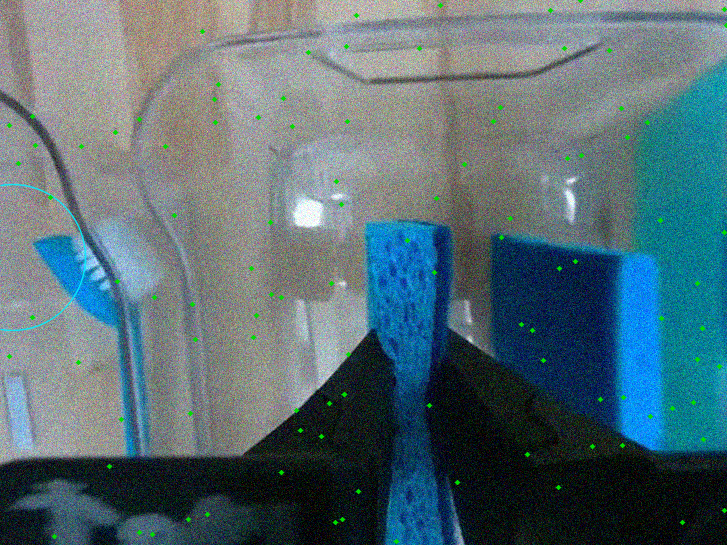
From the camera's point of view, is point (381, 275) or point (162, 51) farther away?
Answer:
point (162, 51)
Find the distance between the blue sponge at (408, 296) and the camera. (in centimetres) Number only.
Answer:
9.0
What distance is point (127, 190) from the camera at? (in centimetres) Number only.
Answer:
23.1
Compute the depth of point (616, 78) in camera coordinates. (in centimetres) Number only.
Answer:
21.7
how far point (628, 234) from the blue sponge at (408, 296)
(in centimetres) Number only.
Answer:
17.9
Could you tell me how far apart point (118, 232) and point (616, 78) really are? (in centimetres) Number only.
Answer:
22.7
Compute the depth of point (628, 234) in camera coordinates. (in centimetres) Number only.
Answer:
22.6
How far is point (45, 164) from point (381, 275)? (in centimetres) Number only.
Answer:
21.2
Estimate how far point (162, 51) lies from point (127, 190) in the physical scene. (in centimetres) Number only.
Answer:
6.5
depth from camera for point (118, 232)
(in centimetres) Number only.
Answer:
21.0
